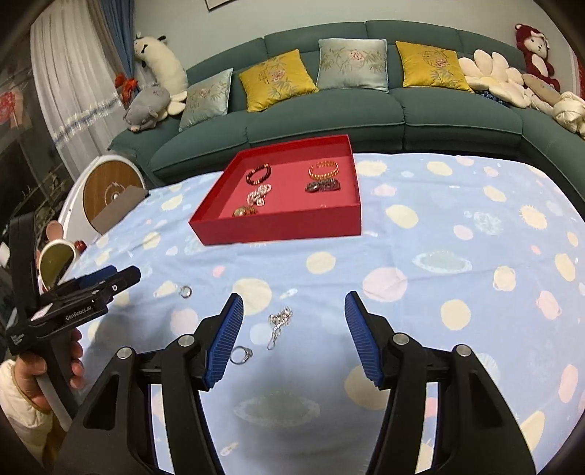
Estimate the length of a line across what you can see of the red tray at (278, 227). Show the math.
Actual span ≈ 25.3 cm
Edge pixels: (206, 195), (358, 184)
Span in pixels = sqrt((358 - 206)^2 + (195 - 184)^2) = 152 px
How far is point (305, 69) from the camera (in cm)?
109.2
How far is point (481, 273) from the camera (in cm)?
18.4
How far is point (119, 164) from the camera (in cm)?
96.8
